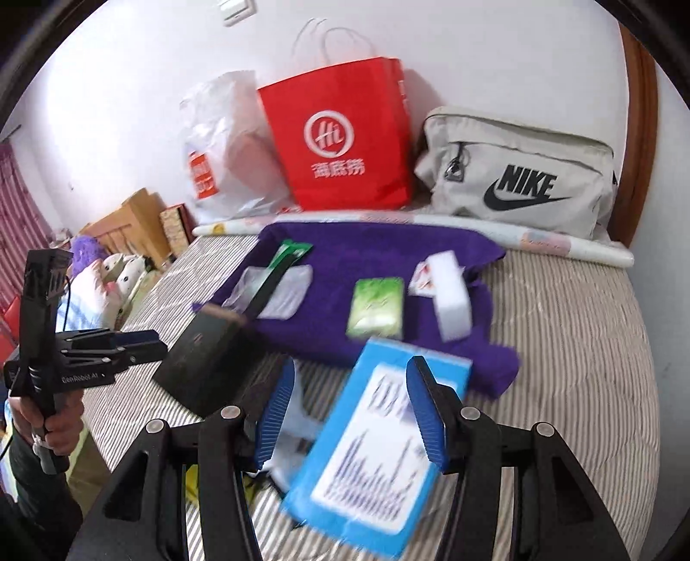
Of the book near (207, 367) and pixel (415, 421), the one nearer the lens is pixel (415, 421).
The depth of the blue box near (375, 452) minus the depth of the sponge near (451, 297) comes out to -7 cm.
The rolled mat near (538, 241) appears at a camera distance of 30 cm.
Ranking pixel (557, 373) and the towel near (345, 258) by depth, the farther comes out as the towel near (345, 258).
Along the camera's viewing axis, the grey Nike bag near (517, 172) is 29 cm out.
